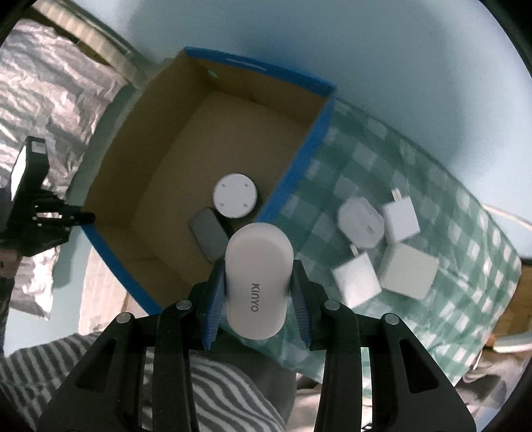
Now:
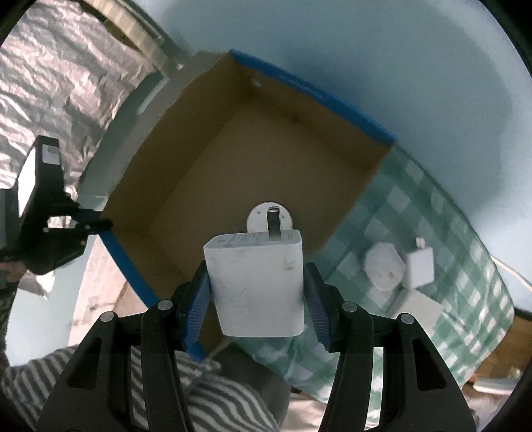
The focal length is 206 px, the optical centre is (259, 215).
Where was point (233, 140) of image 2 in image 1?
[198, 128]
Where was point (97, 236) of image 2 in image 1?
[90, 253]
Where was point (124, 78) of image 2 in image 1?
[100, 93]
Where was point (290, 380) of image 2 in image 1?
[286, 363]
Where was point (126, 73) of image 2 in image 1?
[101, 89]
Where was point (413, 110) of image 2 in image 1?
[355, 64]
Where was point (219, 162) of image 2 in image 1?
[187, 150]
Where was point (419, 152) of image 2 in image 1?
[375, 106]
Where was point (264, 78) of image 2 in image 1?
[216, 67]
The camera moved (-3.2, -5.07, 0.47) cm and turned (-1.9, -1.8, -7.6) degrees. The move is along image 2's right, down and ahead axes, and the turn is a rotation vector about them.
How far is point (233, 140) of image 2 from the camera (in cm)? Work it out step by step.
In image 1: (198, 128)
Lens distortion: too large to triangulate
Depth ≈ 31.0 cm
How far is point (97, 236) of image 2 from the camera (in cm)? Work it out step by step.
In image 1: (90, 253)
Lens distortion: too large to triangulate
Depth ≈ 76.4 cm
